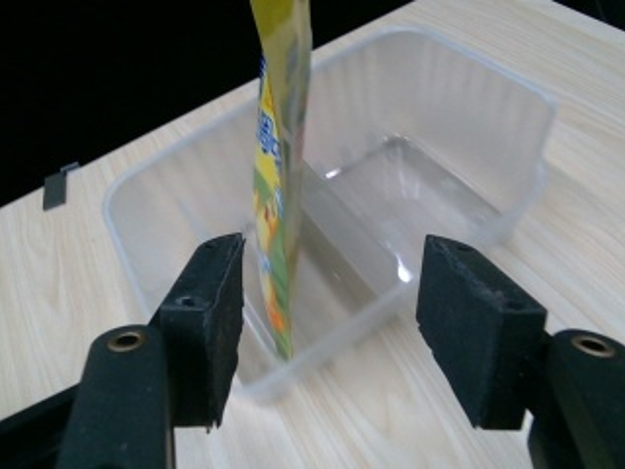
the spot at [178, 309]-the spot at [604, 165] closer to camera:
The spot at [178, 309]
farther item, the spot at [567, 49] vs the spot at [442, 215]:
The spot at [567, 49]
the spot at [309, 444] range from camera:
0.237 m
line length the spot at [604, 165] to the spot at [309, 444]:
0.278 m
the spot at [471, 55] camera depth:
0.262 m
